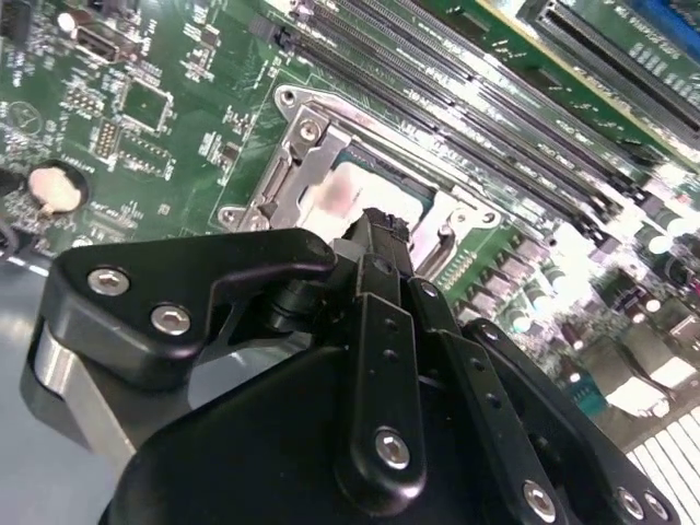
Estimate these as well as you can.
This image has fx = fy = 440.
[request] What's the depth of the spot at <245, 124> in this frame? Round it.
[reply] 0.16 m
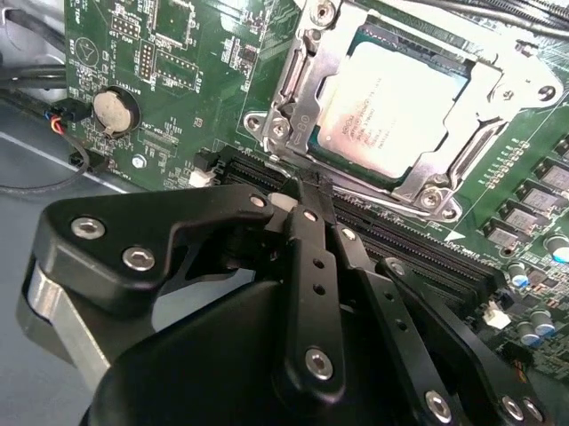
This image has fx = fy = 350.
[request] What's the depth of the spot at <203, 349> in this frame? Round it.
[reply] 0.06 m
